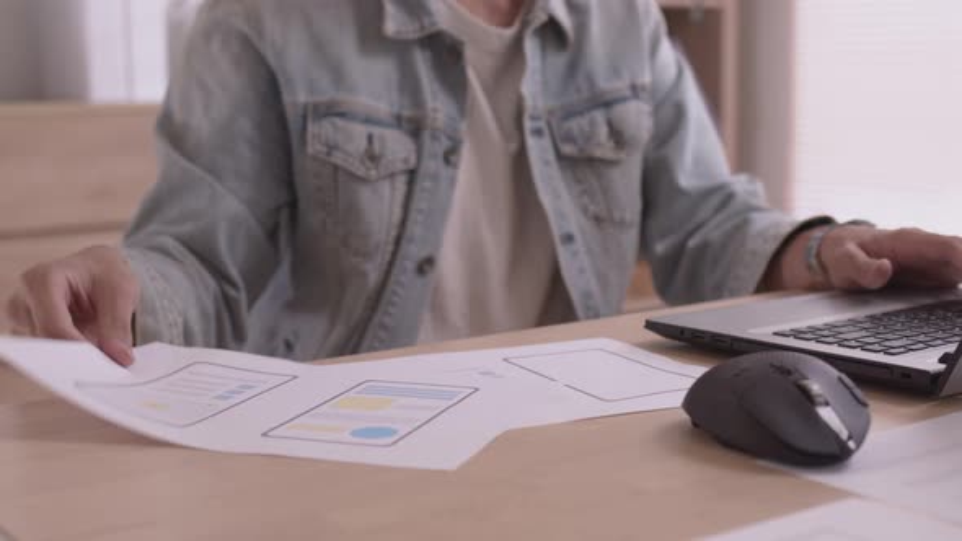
- the jacket cuff seen at 765,253 depth from viewpoint: 1.66 metres
- sensor-to-jacket chest pocket seen at 361,181 distance: 1.74 metres
- which nearer the black computer mouse vs the silver bracelet: The black computer mouse
- distance camera to pixel 312,28: 1.74 metres
